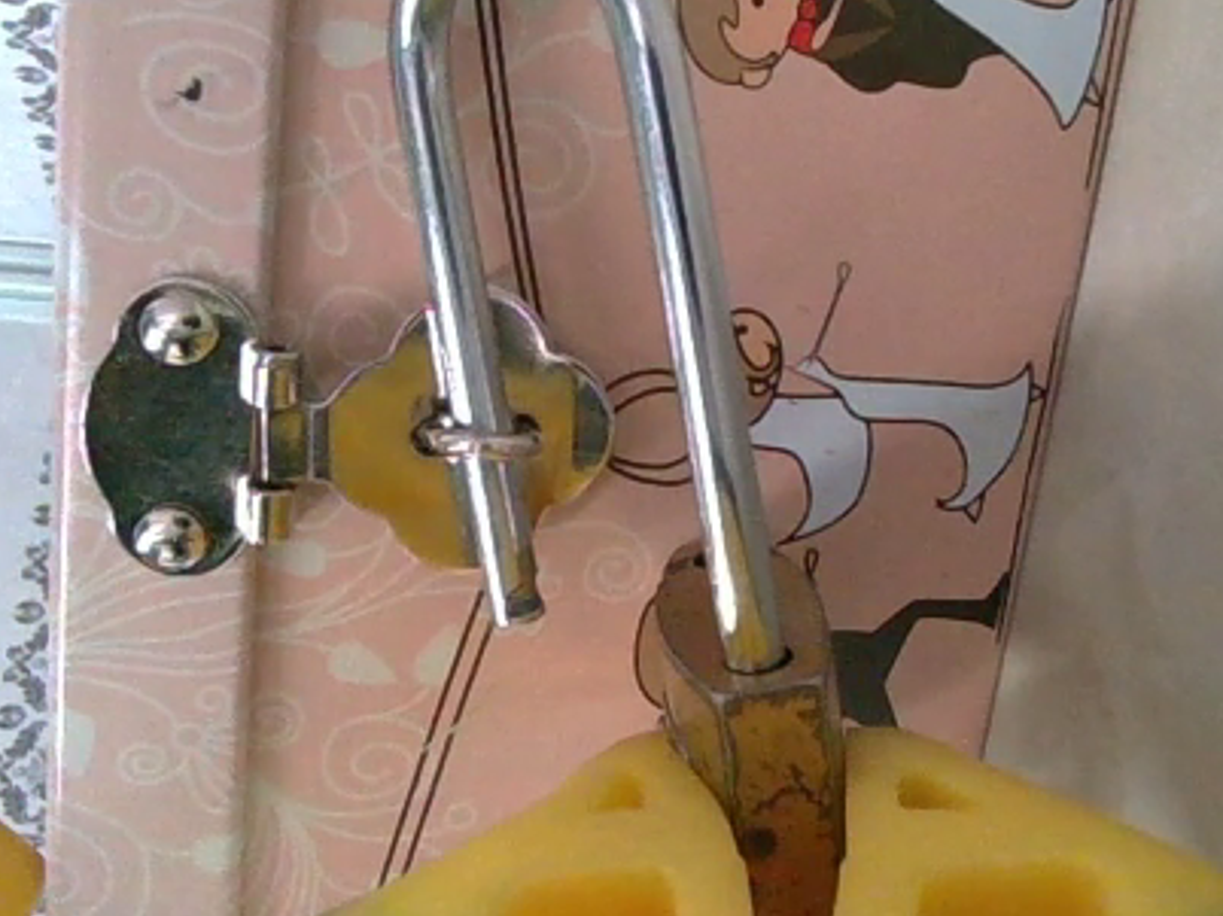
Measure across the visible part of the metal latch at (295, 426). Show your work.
Actual size ≈ 4.2 cm
Edges: (86, 426), (609, 426)
Apparent size = 609 - 86 = 523 px
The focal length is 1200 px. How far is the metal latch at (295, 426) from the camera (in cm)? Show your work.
Depth = focal length * actual size / apparent size = 1200 * 4.2 / 523 = 9.6 cm
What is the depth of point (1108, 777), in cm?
10.9
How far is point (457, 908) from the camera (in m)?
0.066
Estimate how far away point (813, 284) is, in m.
0.109
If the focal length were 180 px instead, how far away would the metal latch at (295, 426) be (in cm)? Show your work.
Depth = focal length * actual size / apparent size = 180 * 4.2 / 523 = 1.4 cm
